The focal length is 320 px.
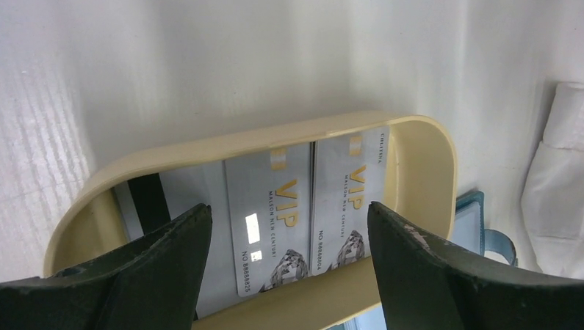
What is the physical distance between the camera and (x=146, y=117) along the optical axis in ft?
0.46

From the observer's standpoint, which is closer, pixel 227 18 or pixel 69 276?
pixel 69 276

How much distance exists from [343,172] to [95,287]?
14.0cm

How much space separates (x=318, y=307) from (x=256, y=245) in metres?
0.05

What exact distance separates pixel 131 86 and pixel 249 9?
64 mm

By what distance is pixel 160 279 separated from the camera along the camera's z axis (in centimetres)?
9.0

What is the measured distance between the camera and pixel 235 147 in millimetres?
128

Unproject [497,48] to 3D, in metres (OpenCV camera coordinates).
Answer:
(0.147, -0.084, 0.226)

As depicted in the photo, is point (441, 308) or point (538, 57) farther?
point (538, 57)

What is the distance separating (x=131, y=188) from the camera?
139 millimetres

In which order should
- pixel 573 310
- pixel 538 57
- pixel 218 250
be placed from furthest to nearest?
pixel 538 57
pixel 218 250
pixel 573 310

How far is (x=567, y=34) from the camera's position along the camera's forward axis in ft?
0.84

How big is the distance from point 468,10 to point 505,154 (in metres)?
0.12

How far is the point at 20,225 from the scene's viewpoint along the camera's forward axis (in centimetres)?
12.9

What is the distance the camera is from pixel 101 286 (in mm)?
63

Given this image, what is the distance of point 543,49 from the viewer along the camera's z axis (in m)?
0.25

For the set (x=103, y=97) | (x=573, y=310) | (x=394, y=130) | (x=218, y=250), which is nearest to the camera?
(x=573, y=310)

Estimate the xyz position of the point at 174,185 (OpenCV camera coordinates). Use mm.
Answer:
(-53, 9, 142)

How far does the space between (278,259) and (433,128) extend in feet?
0.35

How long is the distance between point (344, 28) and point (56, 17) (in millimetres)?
129

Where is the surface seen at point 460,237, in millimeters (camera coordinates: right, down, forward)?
(131, 57, 245)

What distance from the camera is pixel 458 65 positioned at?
21.4cm
